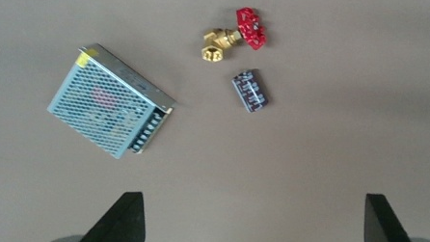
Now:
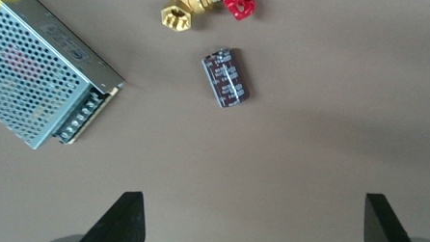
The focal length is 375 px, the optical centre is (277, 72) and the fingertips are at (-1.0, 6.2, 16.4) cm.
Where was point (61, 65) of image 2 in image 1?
[133, 95]
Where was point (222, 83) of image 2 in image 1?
[248, 95]
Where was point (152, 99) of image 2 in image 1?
[198, 113]
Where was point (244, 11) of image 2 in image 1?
[259, 43]
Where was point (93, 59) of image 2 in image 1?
[152, 89]
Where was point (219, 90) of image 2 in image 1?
[246, 100]
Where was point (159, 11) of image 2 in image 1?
[199, 50]
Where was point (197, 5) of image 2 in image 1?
[225, 42]
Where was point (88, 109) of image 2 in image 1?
[152, 125]
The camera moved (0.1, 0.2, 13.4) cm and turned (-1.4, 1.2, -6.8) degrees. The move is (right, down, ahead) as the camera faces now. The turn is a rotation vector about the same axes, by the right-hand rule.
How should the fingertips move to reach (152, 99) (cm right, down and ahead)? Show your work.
Match in image 1: (198, 113)
Lens distortion: small
Without the rotation = (198, 113) rotated by (1.4, -1.2, 6.8) degrees = (186, 94)
Shift in x = 186 − 152 = 34 px
Pixels from centre = 186 − 277 = -91 px
Depth = (focal length × move right − pixels from centre × move ahead) / shift = (375 × 0.1 − (-91) × 13.4) / 34 = (37.5 − (-1219.4)) / 34 = 1256.9 / 34 = 37.0 cm
Right of the camera = (x − centre x) × depth / focal length = (152 − 277) × 37.0 / 375 = -12.3 cm
Down from the camera = (y − centre y) × depth / focal length = (99 − 72) × 37.0 / 375 = 2.7 cm
From the fingertips = (right, down, depth) − fingertips = (-12.3, 2.7, 37.0) − (-1.0, 6.2, 16.4) = (-11.3, -3.5, 20.6) cm
If I closed now, would that point be between the fingertips? no
